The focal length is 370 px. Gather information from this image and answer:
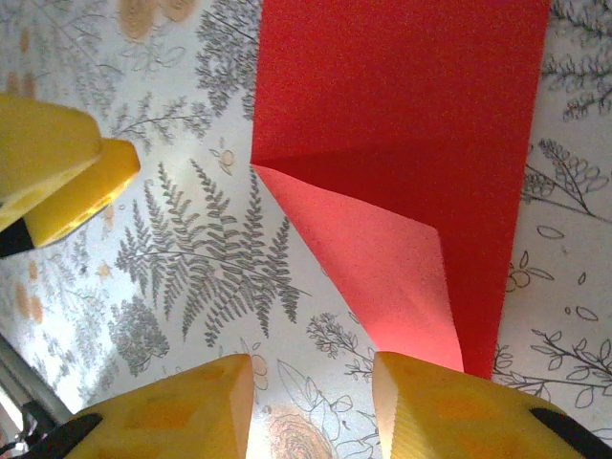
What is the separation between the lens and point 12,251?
17.3cm

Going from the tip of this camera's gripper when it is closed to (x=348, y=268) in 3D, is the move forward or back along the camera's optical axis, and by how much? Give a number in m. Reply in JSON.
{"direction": "forward", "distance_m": 0.048}

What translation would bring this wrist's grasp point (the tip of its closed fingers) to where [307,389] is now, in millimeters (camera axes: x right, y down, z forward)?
(-2, 35, 70)

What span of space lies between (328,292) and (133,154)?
11.4 cm

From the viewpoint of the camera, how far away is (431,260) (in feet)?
0.398

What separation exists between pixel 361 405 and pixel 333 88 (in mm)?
122

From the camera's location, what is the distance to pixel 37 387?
1.246ft

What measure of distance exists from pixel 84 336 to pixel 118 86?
0.198m

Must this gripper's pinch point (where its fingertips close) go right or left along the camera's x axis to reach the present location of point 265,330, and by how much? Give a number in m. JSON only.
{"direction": "left", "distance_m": 0.022}

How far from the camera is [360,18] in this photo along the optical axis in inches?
5.02

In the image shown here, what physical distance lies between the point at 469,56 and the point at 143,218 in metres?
0.194

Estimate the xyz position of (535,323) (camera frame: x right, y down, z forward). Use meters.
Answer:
(0.066, 0.028, 0.108)

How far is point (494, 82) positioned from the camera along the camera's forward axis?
0.350 ft

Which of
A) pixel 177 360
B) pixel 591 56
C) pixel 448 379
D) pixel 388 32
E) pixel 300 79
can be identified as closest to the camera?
pixel 448 379

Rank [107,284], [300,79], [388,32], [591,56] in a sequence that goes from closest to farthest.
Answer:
1. [591,56]
2. [388,32]
3. [300,79]
4. [107,284]

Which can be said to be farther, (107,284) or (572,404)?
(107,284)

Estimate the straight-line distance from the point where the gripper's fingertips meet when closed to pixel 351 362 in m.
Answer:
0.059

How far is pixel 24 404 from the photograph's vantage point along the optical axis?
15.56 inches

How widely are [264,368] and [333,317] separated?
51 mm

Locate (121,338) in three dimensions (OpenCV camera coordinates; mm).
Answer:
(-131, 76, 260)

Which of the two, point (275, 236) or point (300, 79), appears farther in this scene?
point (275, 236)

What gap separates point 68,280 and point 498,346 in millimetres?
321

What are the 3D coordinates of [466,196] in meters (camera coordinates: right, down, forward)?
(0.048, -0.010, 0.114)

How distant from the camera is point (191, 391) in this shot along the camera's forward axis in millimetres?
71

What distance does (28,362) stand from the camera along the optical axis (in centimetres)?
39.2

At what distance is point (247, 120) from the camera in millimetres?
168
